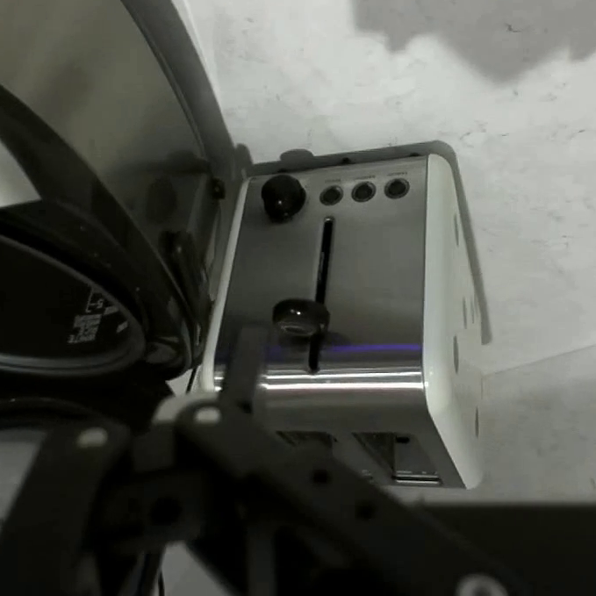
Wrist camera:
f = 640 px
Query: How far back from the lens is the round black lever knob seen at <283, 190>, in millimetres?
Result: Its depth is about 428 mm.
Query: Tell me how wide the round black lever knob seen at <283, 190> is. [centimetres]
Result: It's about 2.9 cm across.
